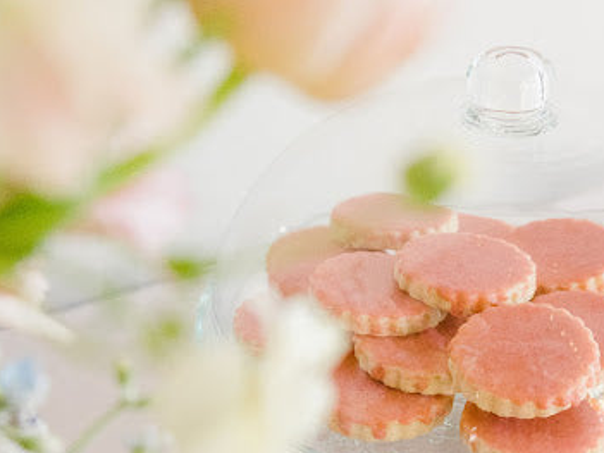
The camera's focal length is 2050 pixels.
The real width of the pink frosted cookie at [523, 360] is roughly 6.7 centimeters.
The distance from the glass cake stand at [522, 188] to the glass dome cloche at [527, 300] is 10.0 centimeters.
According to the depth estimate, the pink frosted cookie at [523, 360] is 93.4 centimeters from the camera.
